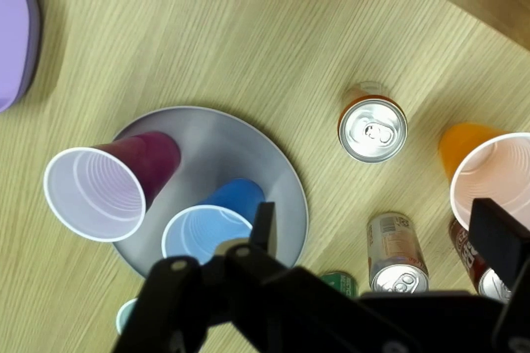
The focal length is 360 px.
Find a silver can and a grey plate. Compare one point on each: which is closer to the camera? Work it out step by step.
Silver can: pixel (396, 249), depth ~ 35.4 cm
Grey plate: pixel (224, 142), depth ~ 41.8 cm
Depths: 35.4 < 41.8
Closer to the camera: silver can
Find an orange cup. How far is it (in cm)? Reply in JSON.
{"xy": [509, 173], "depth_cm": 35.5}
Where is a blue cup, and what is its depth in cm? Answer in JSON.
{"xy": [209, 226], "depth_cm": 40.3}
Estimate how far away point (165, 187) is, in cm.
44.7
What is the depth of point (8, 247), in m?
0.52
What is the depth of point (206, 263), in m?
0.12
